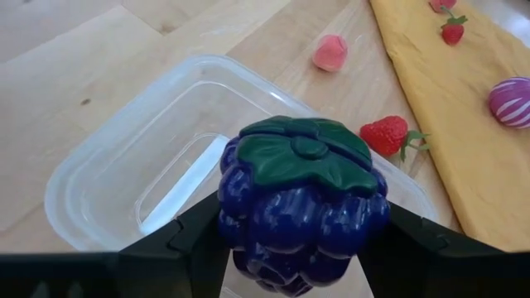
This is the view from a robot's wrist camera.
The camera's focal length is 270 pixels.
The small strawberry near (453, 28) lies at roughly 32.1 centimetres from the camera.
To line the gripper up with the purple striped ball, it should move 23.7 centimetres to the right and 1.9 centimetres up.
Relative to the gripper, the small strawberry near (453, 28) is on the right.
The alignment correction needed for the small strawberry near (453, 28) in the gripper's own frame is 21.5 centimetres to the right and 8.5 centimetres up.
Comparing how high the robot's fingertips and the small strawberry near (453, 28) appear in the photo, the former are lower.
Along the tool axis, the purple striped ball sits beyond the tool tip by 17.8 centimetres.
